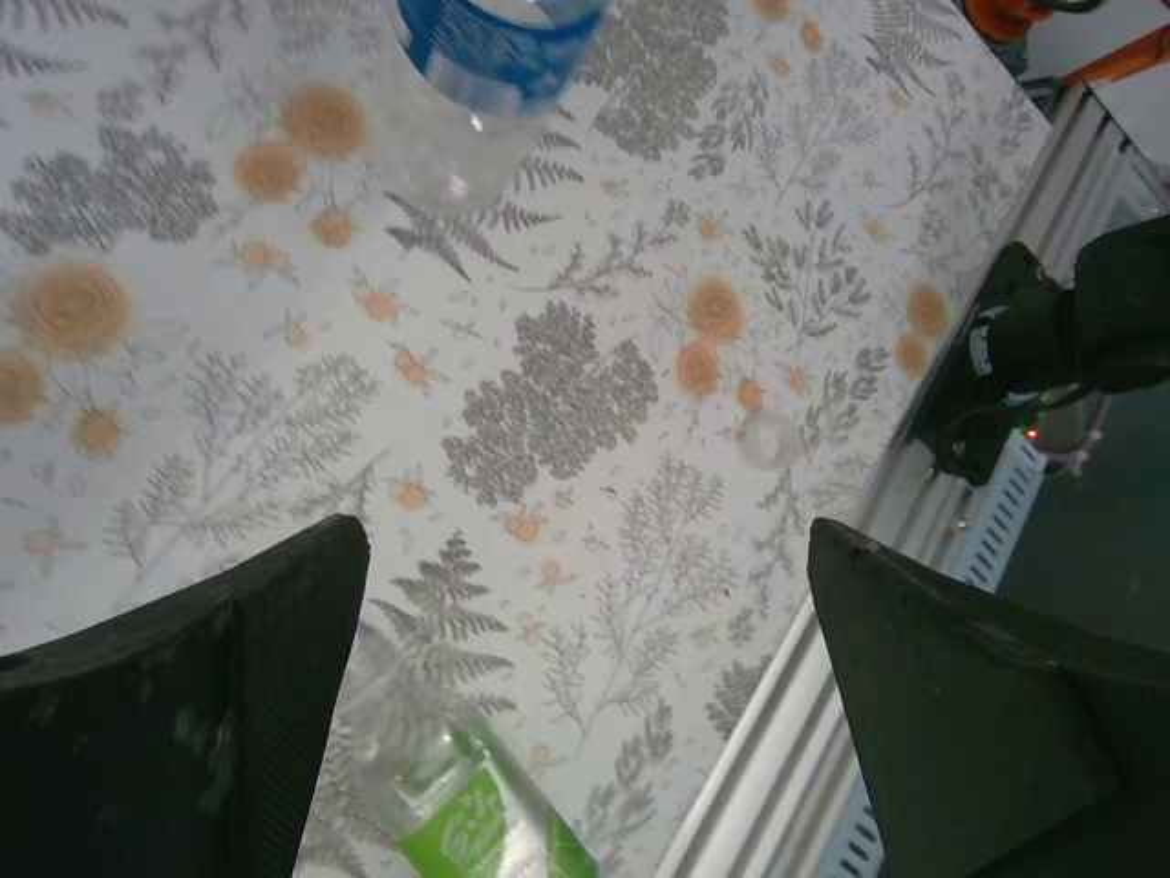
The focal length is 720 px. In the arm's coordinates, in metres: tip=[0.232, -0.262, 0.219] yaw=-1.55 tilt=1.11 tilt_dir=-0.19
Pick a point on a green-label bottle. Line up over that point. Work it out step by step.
Green-label bottle: at (478, 814)
Spot straight below the gripper: (418, 562)
Offset right in the image ~ 0.019 m
Offset up in the image ~ -0.099 m
Image right, in the arm's axes = (cos(yaw), sin(yaw)) = (cos(-1.55), sin(-1.55)) = (0.021, -1.000)
Image up, in the arm's axes = (-sin(yaw), cos(yaw)) = (1.000, 0.021)
Move = offset right * image right + offset up * image up = 0.019 * (0.021, -1.000) + (-0.099) * (1.000, 0.021) = (-0.099, -0.021) m
New position = tip + move = (0.232, -0.262) + (-0.099, -0.021) = (0.133, -0.283) m
Length of the move = sqrt((-0.099)**2 + (-0.021)**2) = 0.101 m
Lined up to begin with (within 0.02 m)? 0.101 >= 0.02, so no
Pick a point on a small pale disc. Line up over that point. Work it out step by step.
Small pale disc: at (766, 438)
Spot straight below the gripper: (418, 562)
Offset right in the image ~ 0.206 m
Offset up in the image ~ 0.078 m
Image right, in the arm's axes = (cos(yaw), sin(yaw)) = (cos(-1.55), sin(-1.55)) = (0.021, -1.000)
Image up, in the arm's axes = (-sin(yaw), cos(yaw)) = (1.000, 0.021)
Move = offset right * image right + offset up * image up = 0.206 * (0.021, -1.000) + 0.078 * (1.000, 0.021) = (0.082, -0.204) m
New position = tip + move = (0.232, -0.262) + (0.082, -0.204) = (0.314, -0.466) m
Length of the move = sqrt(0.082**2 + (-0.204)**2) = 0.220 m
Lined up to begin with (within 0.02 m)? 0.220 >= 0.02, so no
